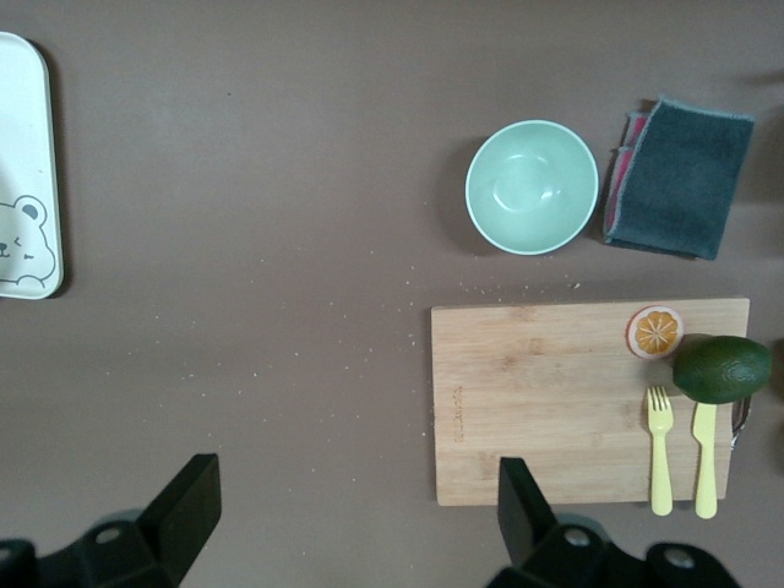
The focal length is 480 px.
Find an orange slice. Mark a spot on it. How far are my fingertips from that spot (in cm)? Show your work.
Where the fingertips would meet: pixel (364, 468), depth ≈ 16.4 cm
Orange slice: pixel (654, 333), depth ≈ 49.0 cm
Ahead = object depth - fingertip depth = 49.0 - 16.4 = 32.6 cm
Right of the fingertips ≈ 28.1 cm
Down from the fingertips ≈ -2.1 cm
Straight-line distance = √(ahead² + right² + down²) = √(32.6² + 28.1² + (-2.1)²) = 43.1 cm
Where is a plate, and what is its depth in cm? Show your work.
Position in the image: (31, 248)
Edge pixels: (31, 44), (31, 298)
Size in pixels = 298 - 44 = 254 px
Real size ≈ 25.8 cm
Distance from the camera = focal length × real size / size in pixels = 480 × 25.8 / 254 = 48.8 cm
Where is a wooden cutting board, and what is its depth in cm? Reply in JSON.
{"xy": [540, 382], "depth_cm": 50.8}
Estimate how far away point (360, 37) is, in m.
0.451
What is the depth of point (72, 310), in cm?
52.6
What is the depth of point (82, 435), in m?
0.561
